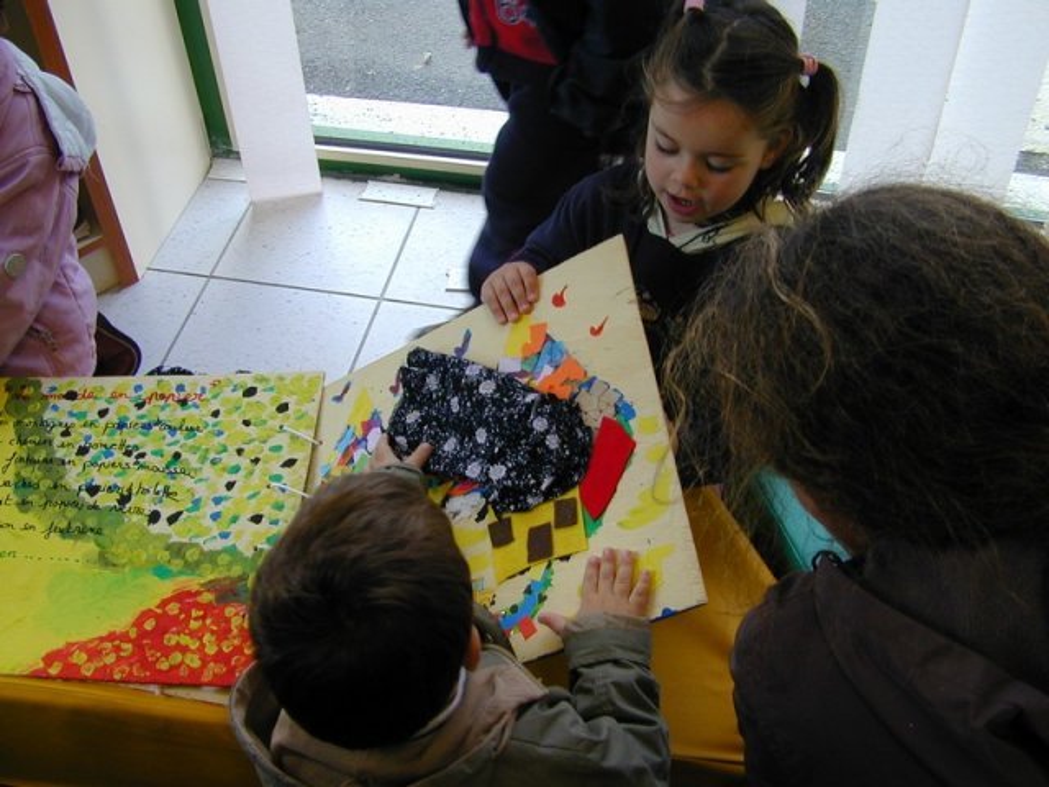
Operator: How long is the white floor tile at [271, 330], as best you can tell? (in feet)
Robot: 1 foot end to end.
Operator: what depth is the white floor tile at [271, 330] at
(in feet)
Robot: About 8 feet from the camera.
Operator: camera to the dark trousers distance pls
(in feet)
Robot: Depth: 7 feet.
